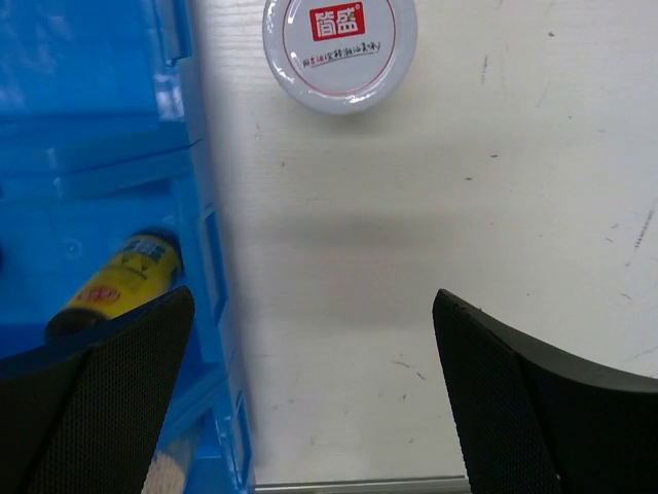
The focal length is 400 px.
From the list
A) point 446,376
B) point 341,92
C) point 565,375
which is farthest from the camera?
point 341,92

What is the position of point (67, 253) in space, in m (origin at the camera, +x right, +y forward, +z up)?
(-0.190, 0.289, 0.000)

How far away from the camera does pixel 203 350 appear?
0.854ft

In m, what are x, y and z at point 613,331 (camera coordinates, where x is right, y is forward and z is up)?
(0.236, 0.331, -0.065)

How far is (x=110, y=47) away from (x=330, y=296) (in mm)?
217

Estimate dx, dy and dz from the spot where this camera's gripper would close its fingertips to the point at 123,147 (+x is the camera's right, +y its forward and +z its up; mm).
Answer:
(-86, 30, 64)

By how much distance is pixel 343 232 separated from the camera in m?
0.290

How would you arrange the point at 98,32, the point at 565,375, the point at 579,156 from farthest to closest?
the point at 579,156 → the point at 98,32 → the point at 565,375

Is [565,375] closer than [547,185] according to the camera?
Yes

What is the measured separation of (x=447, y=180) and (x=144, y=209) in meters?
0.210

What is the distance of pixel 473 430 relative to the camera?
108 millimetres

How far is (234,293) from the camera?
30.9 cm

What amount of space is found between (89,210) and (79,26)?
113 millimetres

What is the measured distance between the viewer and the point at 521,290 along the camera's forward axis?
1.029 ft

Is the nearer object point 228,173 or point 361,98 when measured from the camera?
point 361,98

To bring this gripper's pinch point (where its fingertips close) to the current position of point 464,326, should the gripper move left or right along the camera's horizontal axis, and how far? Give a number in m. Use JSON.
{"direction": "right", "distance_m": 0.045}

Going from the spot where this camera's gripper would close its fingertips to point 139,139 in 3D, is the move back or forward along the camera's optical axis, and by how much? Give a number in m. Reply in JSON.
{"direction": "forward", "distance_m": 0.036}

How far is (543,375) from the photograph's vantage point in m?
0.075

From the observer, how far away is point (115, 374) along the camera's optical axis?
0.317 feet

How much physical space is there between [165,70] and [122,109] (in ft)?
0.241

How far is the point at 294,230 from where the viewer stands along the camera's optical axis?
289mm

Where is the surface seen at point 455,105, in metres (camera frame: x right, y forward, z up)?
(0.081, 0.257, 0.095)

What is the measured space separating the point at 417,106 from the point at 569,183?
122 mm

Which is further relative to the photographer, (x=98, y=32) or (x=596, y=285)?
(x=596, y=285)

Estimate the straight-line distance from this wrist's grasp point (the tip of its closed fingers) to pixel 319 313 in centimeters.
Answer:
17.1

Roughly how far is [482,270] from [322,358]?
14.7cm

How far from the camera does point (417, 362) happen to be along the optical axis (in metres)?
0.340
